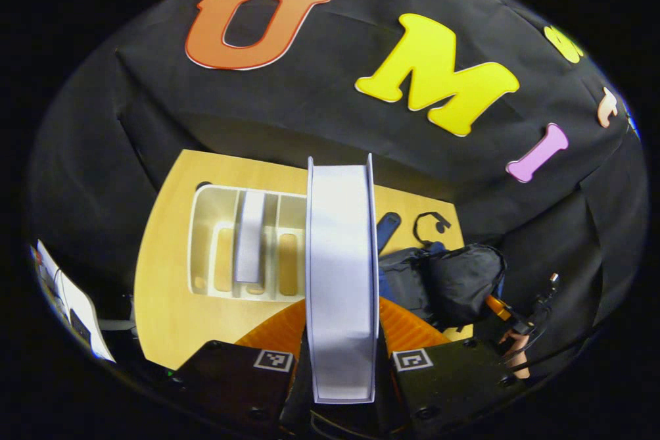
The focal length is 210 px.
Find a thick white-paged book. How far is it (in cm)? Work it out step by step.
Pixel: (342, 262)
Edge pixels: (305, 280), (377, 278)
Span in the image = √((377 − 305)² + (280 − 278)²) = 72 px
Actual span ≈ 3.7 cm
Depth = focal length × actual span ÷ span in the image = 210 × 3.7 ÷ 72 = 10.8 cm
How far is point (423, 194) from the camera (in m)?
0.775
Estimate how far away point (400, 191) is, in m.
0.761
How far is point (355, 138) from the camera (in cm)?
51.1
